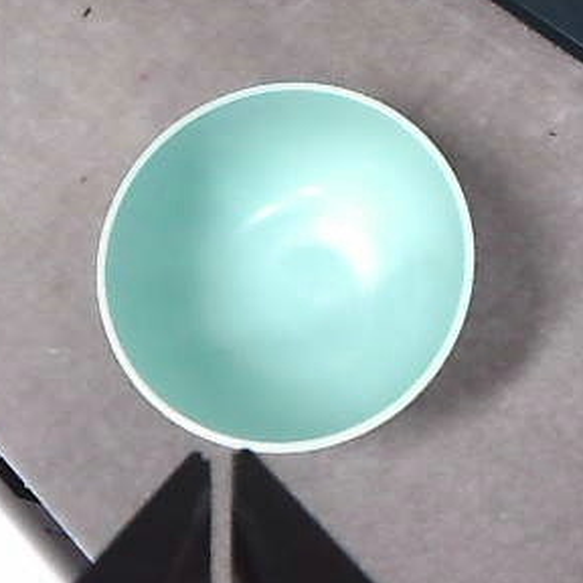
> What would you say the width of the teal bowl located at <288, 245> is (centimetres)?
In reality, the teal bowl located at <288, 245> is 11.5 centimetres wide.
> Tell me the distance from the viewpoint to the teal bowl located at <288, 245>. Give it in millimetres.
The teal bowl located at <288, 245> appears at a camera distance of 333 millimetres.
